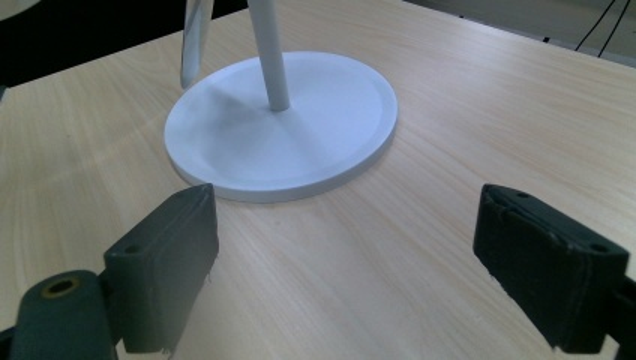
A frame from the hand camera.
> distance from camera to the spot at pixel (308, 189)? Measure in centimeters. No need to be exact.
23 centimeters
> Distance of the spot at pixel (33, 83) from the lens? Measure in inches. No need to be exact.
15 inches
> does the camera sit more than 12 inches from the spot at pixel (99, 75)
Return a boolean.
True
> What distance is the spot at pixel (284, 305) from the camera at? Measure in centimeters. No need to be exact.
18 centimeters
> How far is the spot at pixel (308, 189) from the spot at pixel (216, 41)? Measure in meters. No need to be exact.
0.31 meters
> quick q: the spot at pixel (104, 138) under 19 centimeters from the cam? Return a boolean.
False
